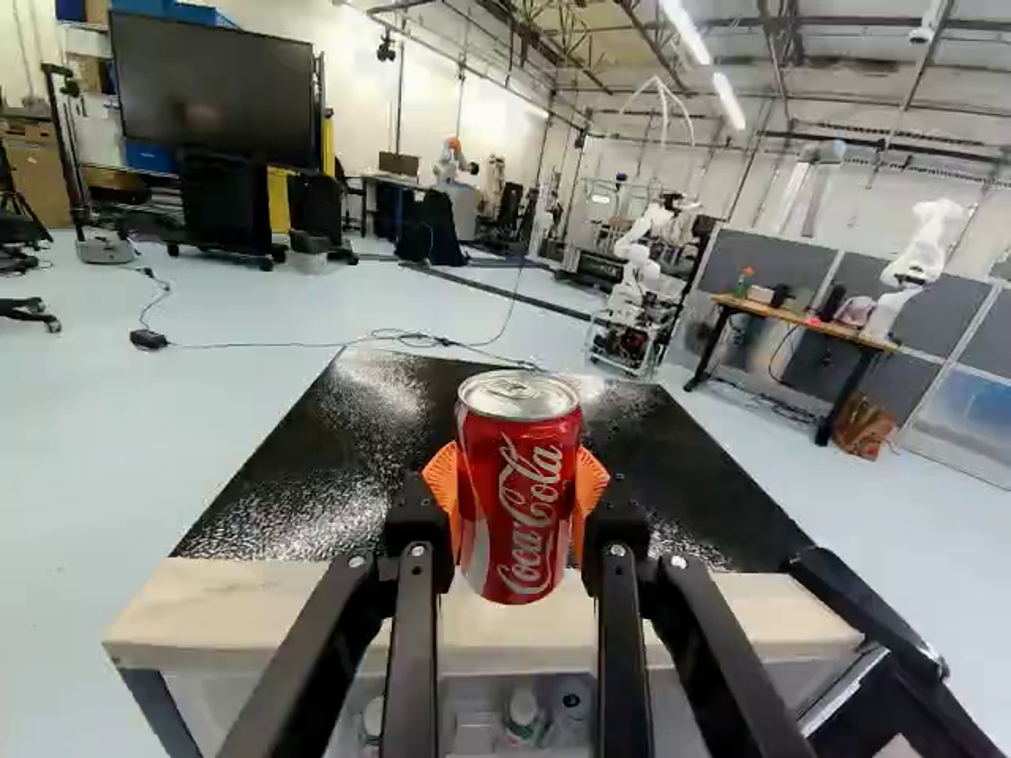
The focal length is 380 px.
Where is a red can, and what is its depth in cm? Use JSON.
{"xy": [522, 537], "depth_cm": 16.9}
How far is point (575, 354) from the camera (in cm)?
308.6
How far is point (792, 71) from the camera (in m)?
6.138
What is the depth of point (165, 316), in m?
2.258
